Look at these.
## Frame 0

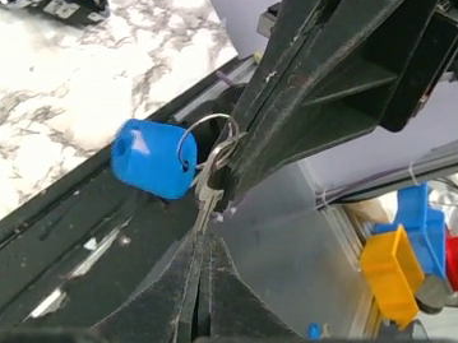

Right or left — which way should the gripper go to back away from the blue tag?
right
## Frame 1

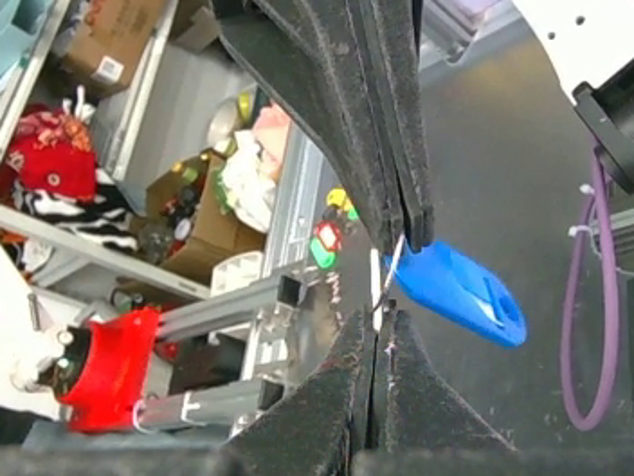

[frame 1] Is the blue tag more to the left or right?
right
